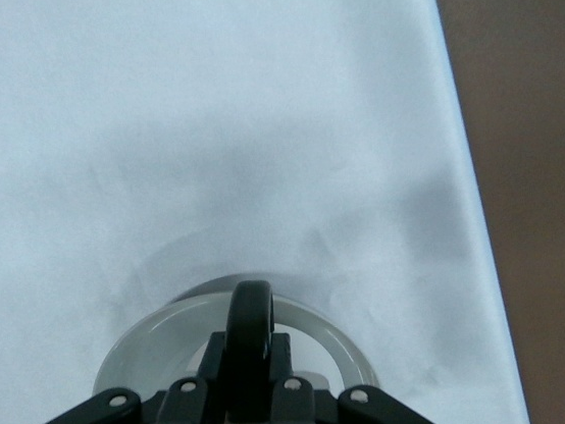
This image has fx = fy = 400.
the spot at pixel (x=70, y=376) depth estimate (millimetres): 256
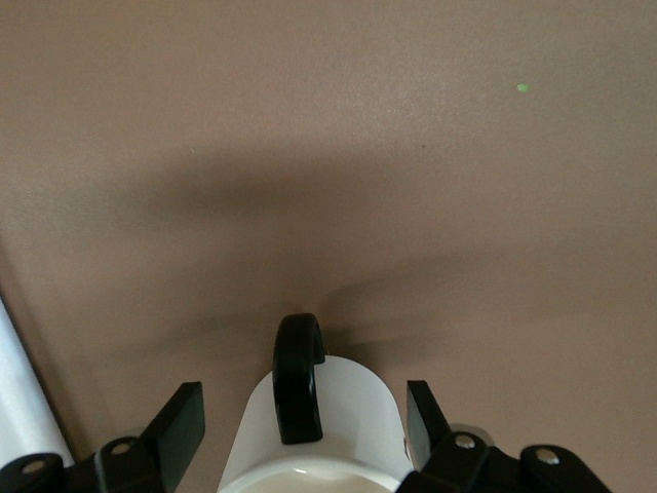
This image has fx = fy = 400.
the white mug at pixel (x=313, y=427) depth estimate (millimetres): 155
